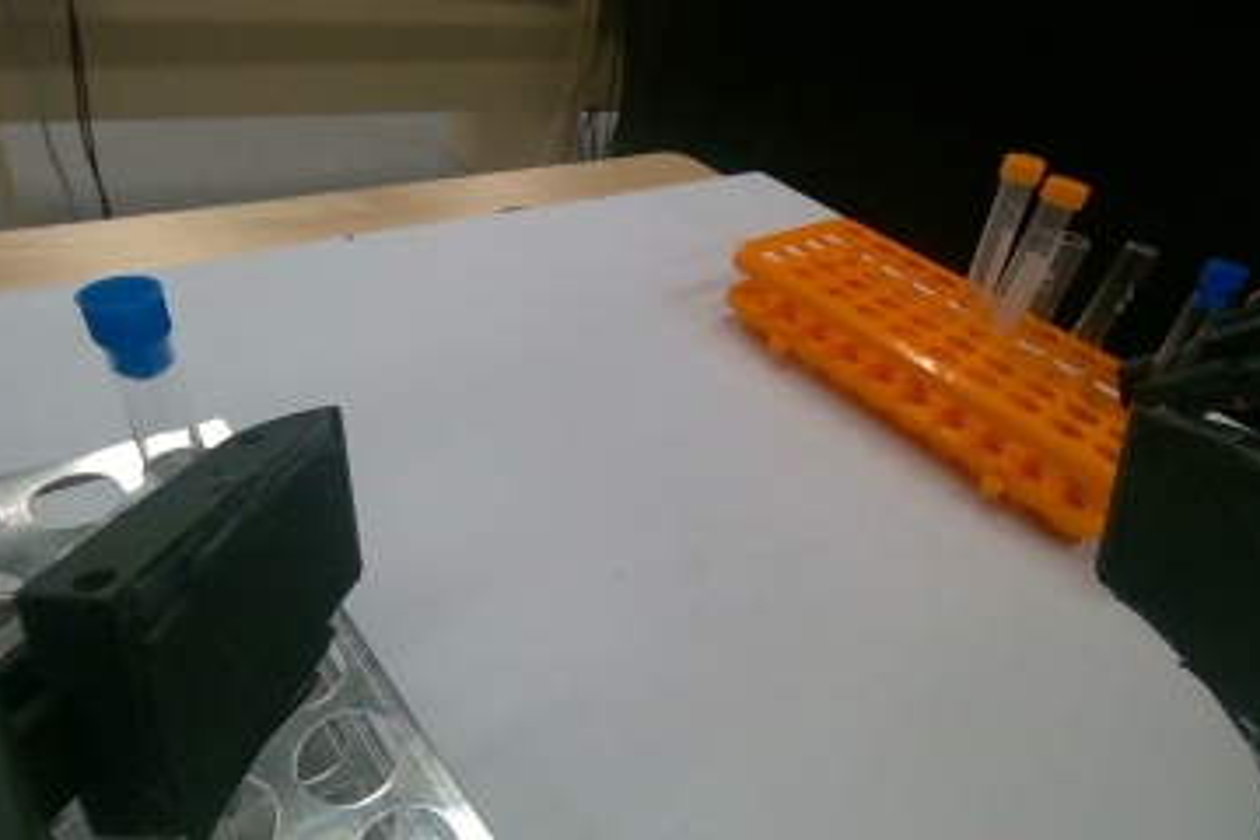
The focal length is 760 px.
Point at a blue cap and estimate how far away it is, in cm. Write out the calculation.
Location: (124, 309)
Edges: (113, 276), (142, 377)
Span in the image = sqrt((142 - 113)^2 + (377 - 276)^2) = 105 px
Actual span: about 2.3 cm
Depth = focal length * actual span / span in the image = 760 * 2.3 / 105 = 16.6 cm
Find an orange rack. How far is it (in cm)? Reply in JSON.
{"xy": [855, 306], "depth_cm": 41.0}
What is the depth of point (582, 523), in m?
0.31
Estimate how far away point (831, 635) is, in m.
0.29
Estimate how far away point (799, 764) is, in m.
0.25
